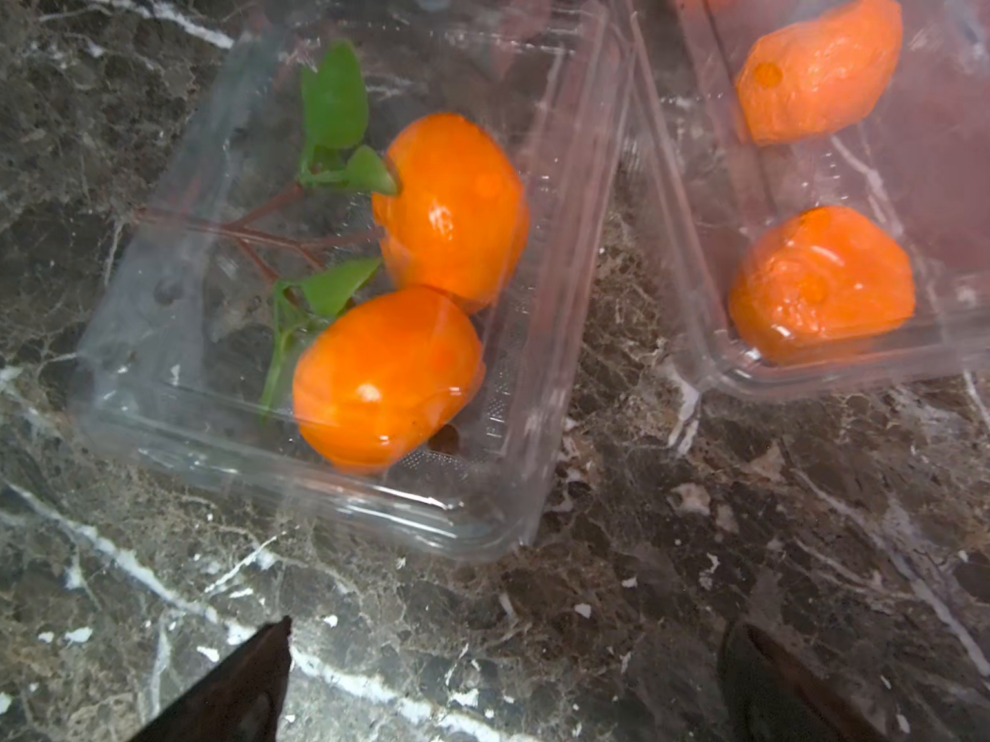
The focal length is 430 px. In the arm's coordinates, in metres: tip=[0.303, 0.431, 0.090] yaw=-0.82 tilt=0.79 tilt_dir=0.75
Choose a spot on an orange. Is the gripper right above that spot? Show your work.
Orange: pixel (456, 218)
Spot straight below the gripper: (506, 607)
Offset right in the image ≈ -0.018 m
Offset up in the image ≈ 0.122 m
Image right, in the arm's axes = (cos(yaw), sin(yaw)) = (cos(-0.82), sin(-0.82)) = (0.682, -0.731)
Image up, in the arm's axes = (-sin(yaw), cos(yaw)) = (0.731, 0.682)
Move = offset right × image right + offset up × image up = -0.018 × (0.682, -0.731) + 0.122 × (0.731, 0.682) = (0.077, 0.096) m
Goal = tip + move = (0.303, 0.431) + (0.077, 0.096) = (0.380, 0.527) m
Length of the move = √(0.077² + 0.096²) = 0.123 m
Lined up (within 0.02 m)? 0.123 ≥ 0.02, so no
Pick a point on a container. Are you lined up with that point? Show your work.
Container: pixel (516, 66)
Spot straight below the gripper: (506, 607)
Offset right in the image ≈ 0.005 m
Offset up in the image ≈ 0.246 m
Image right, in the arm's axes = (cos(yaw), sin(yaw)) = (cos(-0.82), sin(-0.82)) = (0.682, -0.731)
Image up, in the arm's axes = (-sin(yaw), cos(yaw)) = (0.731, 0.682)
Move = offset right × image right + offset up × image up = 0.005 × (0.682, -0.731) + 0.246 × (0.731, 0.682) = (0.183, 0.164) m
Goal = tip + move = (0.303, 0.431) + (0.183, 0.164) = (0.486, 0.595) m
Length of the move = √(0.183² + 0.164²) = 0.246 m
Lined up (within 0.02 m)? 0.246 ≥ 0.02, so no
